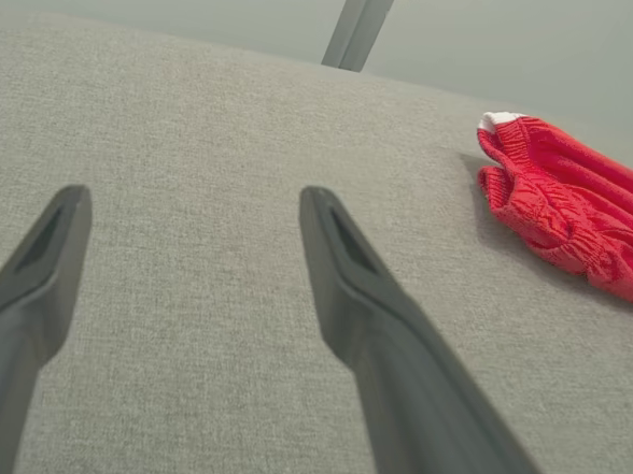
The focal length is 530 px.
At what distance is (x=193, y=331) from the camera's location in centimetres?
22.4

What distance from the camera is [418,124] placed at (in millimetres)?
444

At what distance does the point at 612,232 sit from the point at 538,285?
0.178ft

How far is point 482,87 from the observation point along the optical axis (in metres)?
0.926

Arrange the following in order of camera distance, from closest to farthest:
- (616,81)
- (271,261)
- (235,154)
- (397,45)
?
1. (271,261)
2. (235,154)
3. (397,45)
4. (616,81)

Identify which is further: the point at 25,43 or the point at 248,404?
the point at 25,43

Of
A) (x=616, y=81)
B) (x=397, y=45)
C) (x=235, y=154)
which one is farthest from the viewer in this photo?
(x=616, y=81)

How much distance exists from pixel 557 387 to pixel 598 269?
0.279ft

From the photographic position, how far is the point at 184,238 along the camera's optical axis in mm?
255

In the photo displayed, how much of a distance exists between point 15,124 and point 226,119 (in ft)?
0.454

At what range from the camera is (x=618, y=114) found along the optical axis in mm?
1035

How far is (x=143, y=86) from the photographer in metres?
0.346

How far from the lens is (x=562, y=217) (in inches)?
13.26

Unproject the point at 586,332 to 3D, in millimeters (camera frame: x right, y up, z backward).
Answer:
(137, -48, -319)

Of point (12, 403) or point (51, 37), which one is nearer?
point (12, 403)

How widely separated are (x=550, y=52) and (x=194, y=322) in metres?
0.871

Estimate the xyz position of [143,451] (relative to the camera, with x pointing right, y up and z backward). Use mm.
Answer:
(-60, -77, -186)

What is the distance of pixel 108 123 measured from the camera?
29.8 centimetres

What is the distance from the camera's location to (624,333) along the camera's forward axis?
33.1 centimetres

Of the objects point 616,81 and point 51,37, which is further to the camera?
point 616,81

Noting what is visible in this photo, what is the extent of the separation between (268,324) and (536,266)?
17.9cm

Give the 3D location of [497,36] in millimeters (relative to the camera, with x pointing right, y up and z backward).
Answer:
(279, 316, -868)

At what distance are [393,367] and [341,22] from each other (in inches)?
30.83
